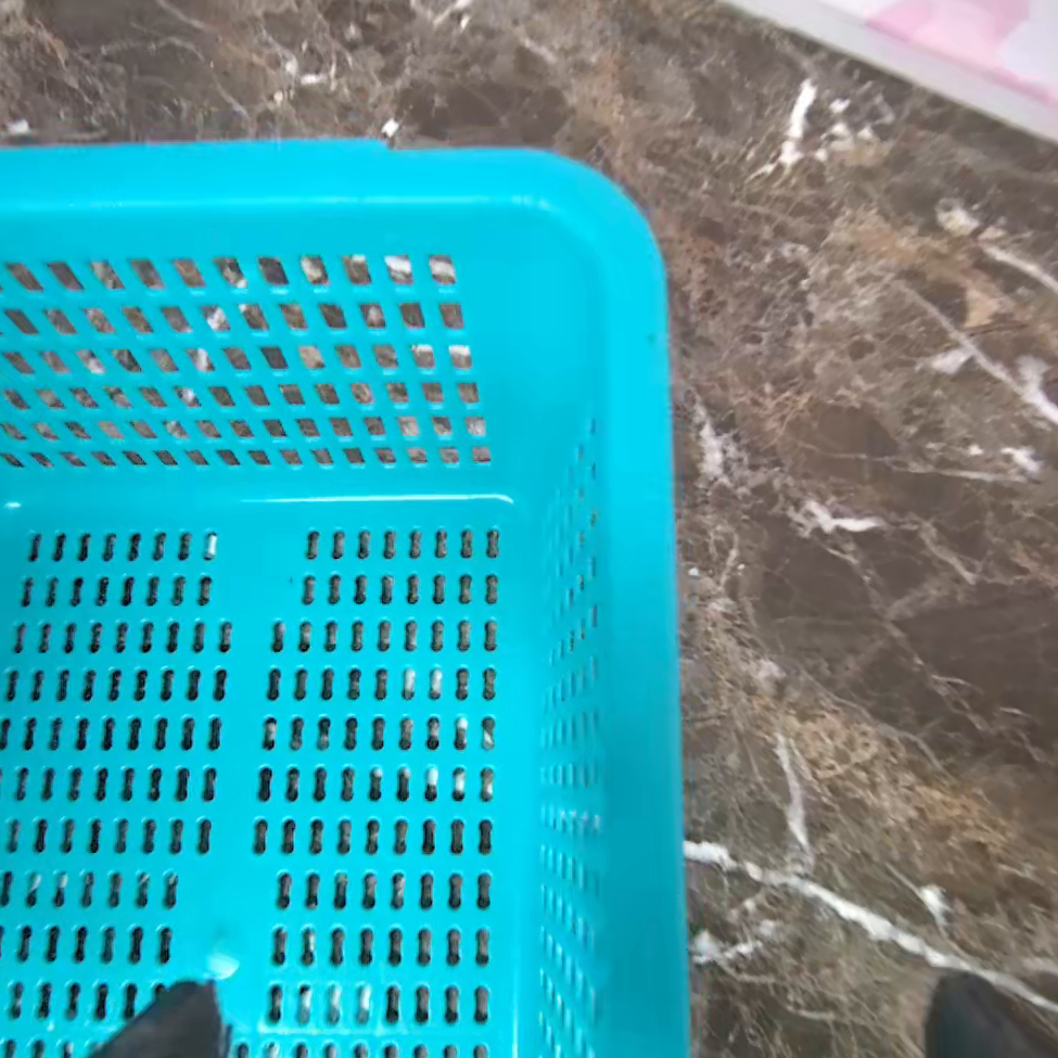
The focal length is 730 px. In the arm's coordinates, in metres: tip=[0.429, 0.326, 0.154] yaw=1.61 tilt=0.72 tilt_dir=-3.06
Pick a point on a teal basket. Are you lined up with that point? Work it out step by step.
Teal basket: pixel (111, 598)
Where the gripper would land if lowered vertically: (575, 945)
Gap right in the picture ~ -0.161 m
Gap up in the picture ~ 0.090 m
Picture right, in the arm's axes = (cos(yaw), sin(yaw)) = (cos(1.61), sin(1.61)) = (-0.039, 0.999)
Picture up, in the arm's axes = (-sin(yaw), cos(yaw)) = (-0.999, -0.039)
Move = gap right * picture right + gap up * picture up = -0.161 * (-0.039, 0.999) + 0.090 * (-0.999, -0.039) = (-0.084, -0.164) m
New position = tip + move = (0.429, 0.326) + (-0.084, -0.164) = (0.345, 0.162) m
Distance to move = sqrt((-0.084)**2 + (-0.164)**2) = 0.184 m
Lined up (within 0.02 m)? 0.184 >= 0.02, so no
